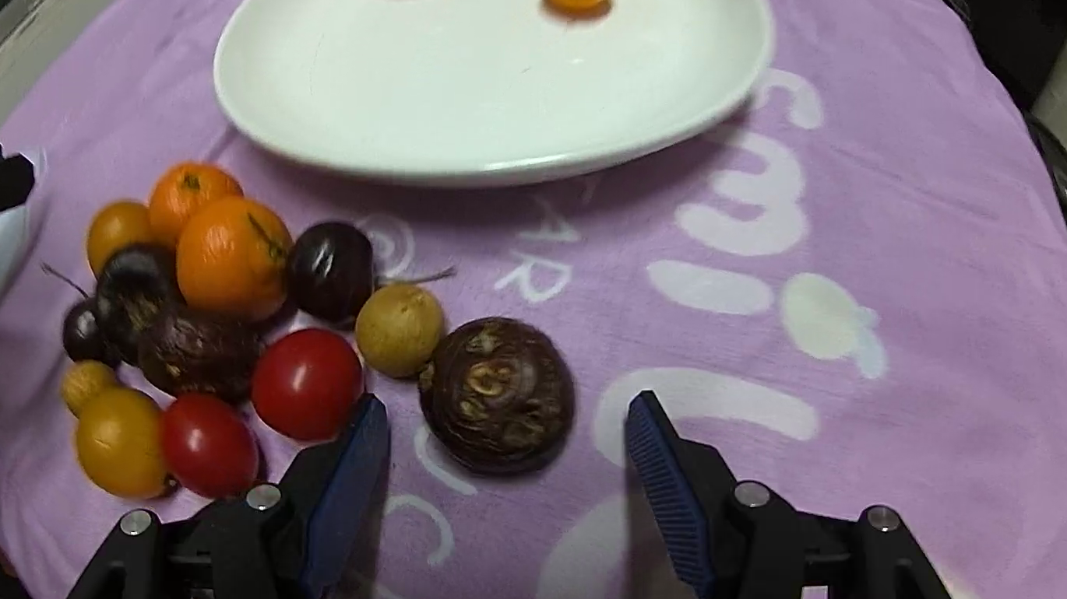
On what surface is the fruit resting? A purple cloth with pale printed lettering
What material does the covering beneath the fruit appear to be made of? It appears to be made of fabric.
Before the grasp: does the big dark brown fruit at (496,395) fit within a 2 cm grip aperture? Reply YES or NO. NO
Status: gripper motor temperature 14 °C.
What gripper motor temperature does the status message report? The reported gripper motor temperature is 14 °C.
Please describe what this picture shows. A black gripper is positioned around a round, dark brown fruit, beside a cluster of small red, orange, yellow and dark fruits and near a white dish.
